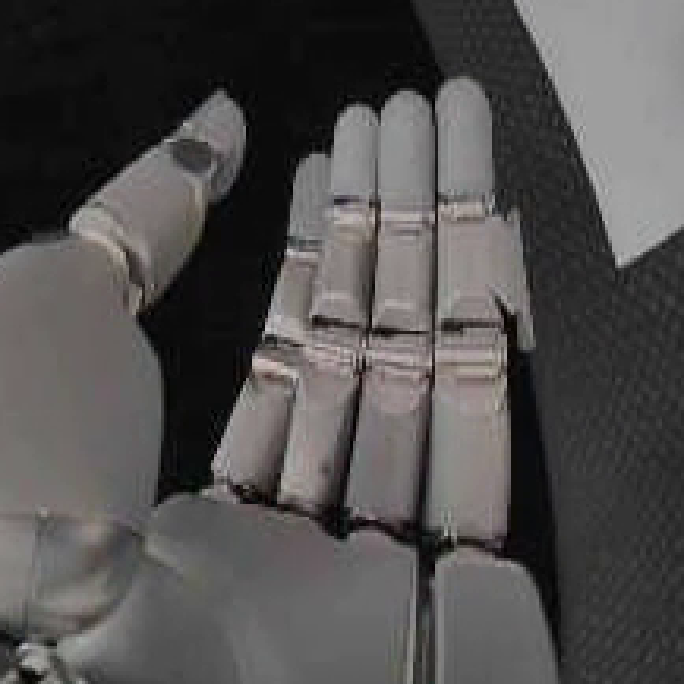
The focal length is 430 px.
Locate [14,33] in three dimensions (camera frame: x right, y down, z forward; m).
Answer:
(-0.682, -0.539, 0.632)

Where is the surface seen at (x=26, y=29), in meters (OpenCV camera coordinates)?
(-0.649, -0.540, 0.639)

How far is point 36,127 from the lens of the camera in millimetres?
601

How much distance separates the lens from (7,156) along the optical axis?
58.0 cm

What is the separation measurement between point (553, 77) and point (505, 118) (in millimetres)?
72

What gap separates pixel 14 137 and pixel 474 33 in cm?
77.2

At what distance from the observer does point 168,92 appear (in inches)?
26.00

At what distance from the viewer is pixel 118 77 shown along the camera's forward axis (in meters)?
0.652

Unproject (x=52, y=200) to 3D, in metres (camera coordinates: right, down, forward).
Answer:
(-0.473, -0.183, 0.579)

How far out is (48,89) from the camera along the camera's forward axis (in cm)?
62.0

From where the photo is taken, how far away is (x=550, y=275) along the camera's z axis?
30.8cm

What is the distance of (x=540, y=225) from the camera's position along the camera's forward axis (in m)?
0.308

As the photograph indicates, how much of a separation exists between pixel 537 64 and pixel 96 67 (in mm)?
760

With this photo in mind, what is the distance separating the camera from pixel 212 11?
710 millimetres

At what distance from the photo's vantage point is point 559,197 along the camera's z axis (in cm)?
28.0
